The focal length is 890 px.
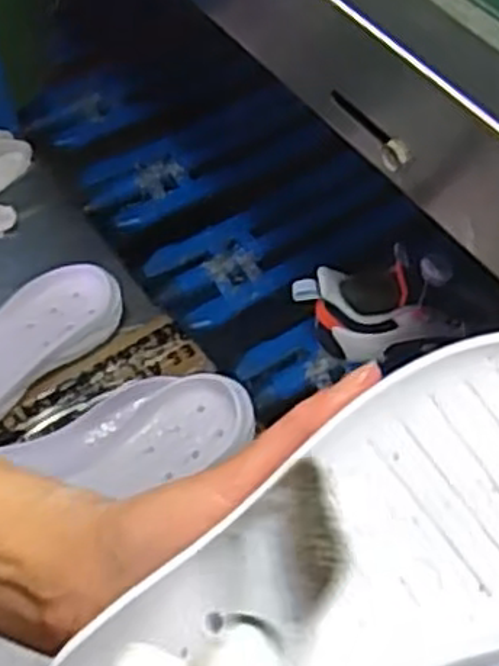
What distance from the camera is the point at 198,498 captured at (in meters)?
0.300

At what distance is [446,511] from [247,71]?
0.792m

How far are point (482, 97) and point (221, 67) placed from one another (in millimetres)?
673

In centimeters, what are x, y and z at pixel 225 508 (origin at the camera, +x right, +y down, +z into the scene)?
(-0.7, 5.5, 29.5)

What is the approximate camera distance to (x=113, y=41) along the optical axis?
938mm

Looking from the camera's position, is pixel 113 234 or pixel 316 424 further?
pixel 113 234

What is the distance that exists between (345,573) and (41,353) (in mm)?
484

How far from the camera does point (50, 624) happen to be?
0.316 meters

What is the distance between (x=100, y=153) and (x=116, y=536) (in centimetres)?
66.9

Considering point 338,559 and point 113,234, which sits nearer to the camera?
point 338,559

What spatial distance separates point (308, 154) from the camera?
0.897 m

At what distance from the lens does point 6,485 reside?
0.328 meters

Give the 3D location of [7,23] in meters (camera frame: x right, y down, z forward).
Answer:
(-0.246, -0.316, 0.903)

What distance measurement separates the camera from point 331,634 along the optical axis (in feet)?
0.903

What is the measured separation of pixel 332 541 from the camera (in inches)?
11.08

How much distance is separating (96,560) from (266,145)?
667 mm

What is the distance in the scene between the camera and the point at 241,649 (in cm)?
23.2

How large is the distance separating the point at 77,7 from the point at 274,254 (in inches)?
12.98

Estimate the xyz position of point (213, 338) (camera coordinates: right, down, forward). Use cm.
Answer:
(-3.1, 0.4, 80.6)

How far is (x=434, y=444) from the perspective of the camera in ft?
0.931
